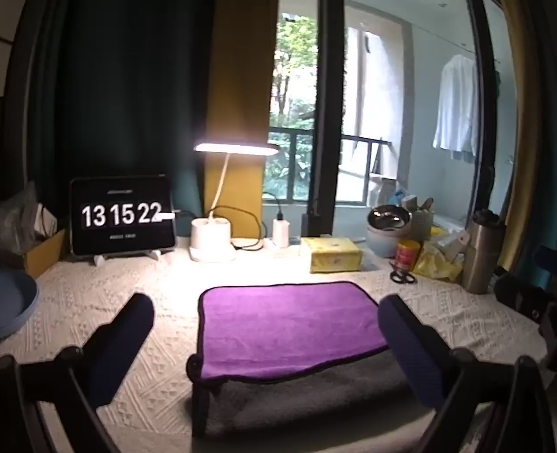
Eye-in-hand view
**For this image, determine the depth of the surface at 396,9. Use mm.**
1806 mm

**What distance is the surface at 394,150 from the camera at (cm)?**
232.7 cm

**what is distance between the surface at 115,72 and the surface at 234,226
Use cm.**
48.8 cm

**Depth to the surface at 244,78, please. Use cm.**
52.5 cm

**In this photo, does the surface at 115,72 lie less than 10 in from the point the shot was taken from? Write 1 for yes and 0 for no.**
0

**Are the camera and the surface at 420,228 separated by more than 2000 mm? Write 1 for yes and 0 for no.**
0

